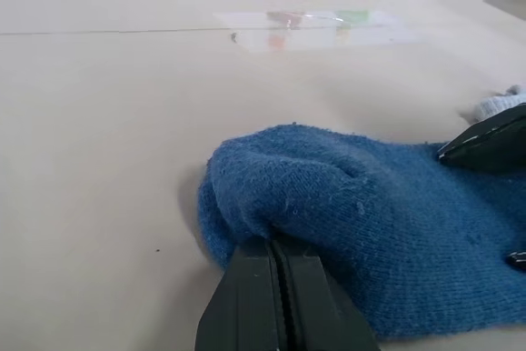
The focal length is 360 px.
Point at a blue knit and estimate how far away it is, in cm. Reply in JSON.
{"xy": [415, 234], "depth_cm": 9.3}
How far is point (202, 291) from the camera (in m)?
0.098
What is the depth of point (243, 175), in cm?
9.6
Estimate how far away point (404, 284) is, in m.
0.089
